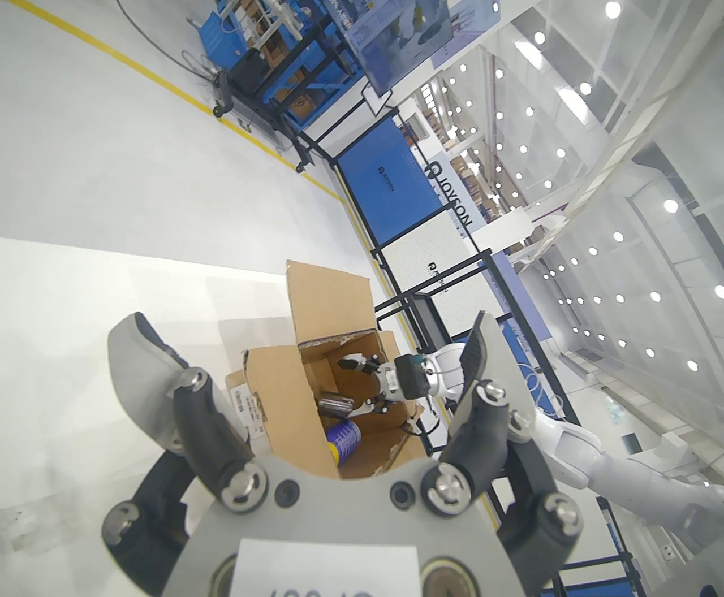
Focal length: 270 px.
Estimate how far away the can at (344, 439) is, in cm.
49.2
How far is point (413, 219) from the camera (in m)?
3.32
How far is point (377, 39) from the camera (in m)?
2.12
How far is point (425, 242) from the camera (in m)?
3.24
